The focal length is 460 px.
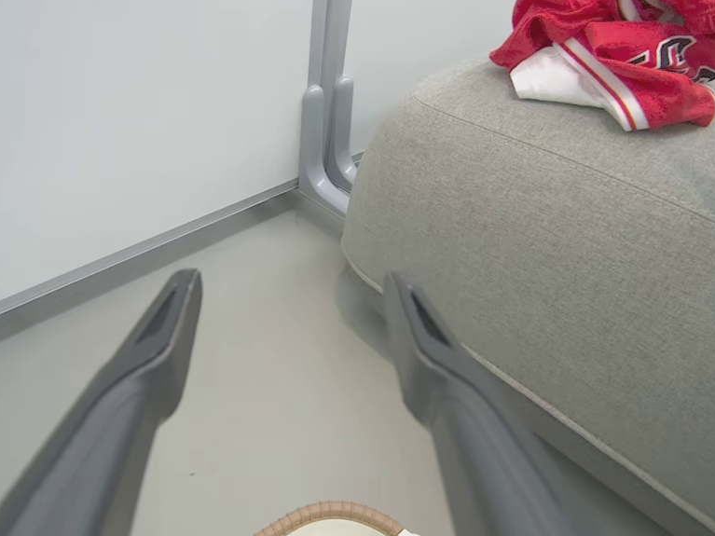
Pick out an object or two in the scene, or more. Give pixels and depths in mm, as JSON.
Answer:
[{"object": "seat", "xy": [615, 266], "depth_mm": 379}, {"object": "basket", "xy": [287, 522], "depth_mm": 317}]

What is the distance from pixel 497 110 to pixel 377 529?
363 millimetres

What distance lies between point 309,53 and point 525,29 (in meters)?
0.35

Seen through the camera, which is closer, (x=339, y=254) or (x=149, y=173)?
(x=149, y=173)

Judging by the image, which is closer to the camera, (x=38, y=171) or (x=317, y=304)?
(x=38, y=171)

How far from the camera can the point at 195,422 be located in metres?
0.51

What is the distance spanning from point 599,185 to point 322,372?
1.206ft

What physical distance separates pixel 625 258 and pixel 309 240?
0.50m

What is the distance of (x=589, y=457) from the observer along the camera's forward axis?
18.87 inches

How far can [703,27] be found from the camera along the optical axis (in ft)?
1.19

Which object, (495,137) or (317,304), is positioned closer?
(495,137)

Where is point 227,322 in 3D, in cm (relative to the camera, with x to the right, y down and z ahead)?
(-17.9, 7.7, 62.2)

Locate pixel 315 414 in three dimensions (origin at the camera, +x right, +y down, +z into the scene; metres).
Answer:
(-0.049, 0.174, 0.546)

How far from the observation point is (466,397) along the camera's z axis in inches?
3.24

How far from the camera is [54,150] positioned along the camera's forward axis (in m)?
0.45

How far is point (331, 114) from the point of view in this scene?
77.4 centimetres

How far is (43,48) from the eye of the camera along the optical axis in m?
0.39

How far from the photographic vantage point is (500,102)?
438mm
